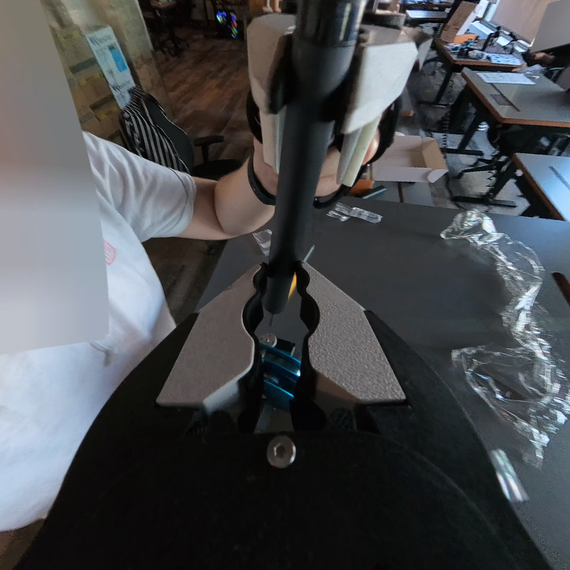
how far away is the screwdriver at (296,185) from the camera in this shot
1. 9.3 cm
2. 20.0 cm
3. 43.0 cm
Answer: 1.
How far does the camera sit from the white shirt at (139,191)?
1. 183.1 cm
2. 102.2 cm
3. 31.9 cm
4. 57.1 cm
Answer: 3.
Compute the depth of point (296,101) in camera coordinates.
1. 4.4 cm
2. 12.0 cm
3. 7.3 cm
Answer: 3.
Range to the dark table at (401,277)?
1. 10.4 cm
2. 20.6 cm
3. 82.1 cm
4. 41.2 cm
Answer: 4.
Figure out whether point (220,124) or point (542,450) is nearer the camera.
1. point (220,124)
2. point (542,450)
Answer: 2.
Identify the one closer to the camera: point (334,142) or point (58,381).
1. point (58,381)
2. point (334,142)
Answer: 2.
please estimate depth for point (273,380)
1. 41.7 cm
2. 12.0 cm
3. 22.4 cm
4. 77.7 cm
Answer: 3.
